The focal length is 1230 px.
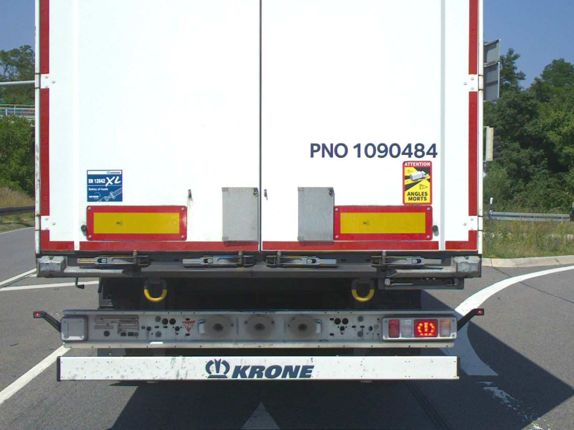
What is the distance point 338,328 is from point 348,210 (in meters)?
2.49

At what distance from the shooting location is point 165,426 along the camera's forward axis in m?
7.58

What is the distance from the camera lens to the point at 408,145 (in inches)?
291

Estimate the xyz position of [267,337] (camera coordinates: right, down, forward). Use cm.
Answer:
(-12, 73, 735)

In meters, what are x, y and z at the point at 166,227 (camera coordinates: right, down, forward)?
(-0.68, 0.07, 6.94)

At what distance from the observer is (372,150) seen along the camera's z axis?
7411 mm

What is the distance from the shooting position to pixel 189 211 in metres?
7.38

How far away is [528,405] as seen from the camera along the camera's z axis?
8.82 meters

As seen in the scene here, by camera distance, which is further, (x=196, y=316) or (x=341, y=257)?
(x=196, y=316)

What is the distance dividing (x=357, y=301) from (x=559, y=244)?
18.8m

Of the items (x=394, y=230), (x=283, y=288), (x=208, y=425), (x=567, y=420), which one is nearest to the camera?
(x=394, y=230)

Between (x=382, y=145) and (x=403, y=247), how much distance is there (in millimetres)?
759

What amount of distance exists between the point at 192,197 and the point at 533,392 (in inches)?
141

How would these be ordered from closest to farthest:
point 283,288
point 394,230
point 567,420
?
point 394,230, point 567,420, point 283,288

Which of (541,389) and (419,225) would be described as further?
(541,389)

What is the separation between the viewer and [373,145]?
7418 mm

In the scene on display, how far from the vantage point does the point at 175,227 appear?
6.94 m

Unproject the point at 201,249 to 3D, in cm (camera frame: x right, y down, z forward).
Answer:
(-48, 20, 695)

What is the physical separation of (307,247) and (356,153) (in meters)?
0.73

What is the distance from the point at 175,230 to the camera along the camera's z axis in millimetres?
6945

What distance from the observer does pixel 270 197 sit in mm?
7396

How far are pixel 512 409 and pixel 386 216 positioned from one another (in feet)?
8.04
